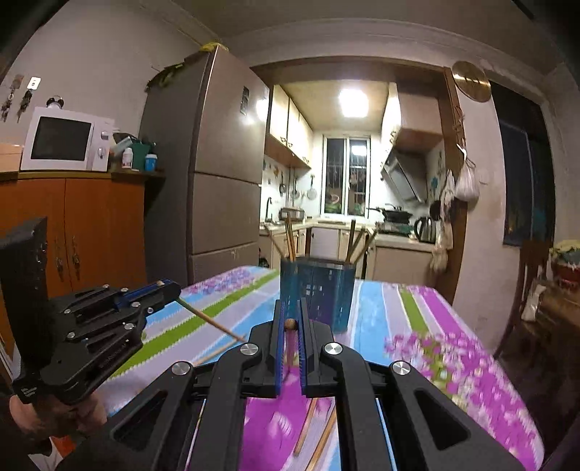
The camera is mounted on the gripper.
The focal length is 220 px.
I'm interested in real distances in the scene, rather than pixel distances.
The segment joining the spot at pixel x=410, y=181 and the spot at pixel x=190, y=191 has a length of 1957 millimetres.
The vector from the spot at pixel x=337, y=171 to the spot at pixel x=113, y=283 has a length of 3427 millimetres.
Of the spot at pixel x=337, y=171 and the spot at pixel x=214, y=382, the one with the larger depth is the spot at pixel x=337, y=171.
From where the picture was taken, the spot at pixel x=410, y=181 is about 1898 millimetres away.
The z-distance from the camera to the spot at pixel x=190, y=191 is 848 millimetres.
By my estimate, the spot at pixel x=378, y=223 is 2269 millimetres from the camera.
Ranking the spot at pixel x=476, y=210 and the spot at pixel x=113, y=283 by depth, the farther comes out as the spot at pixel x=476, y=210.
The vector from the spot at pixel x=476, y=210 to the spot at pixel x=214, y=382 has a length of 1560 millimetres.
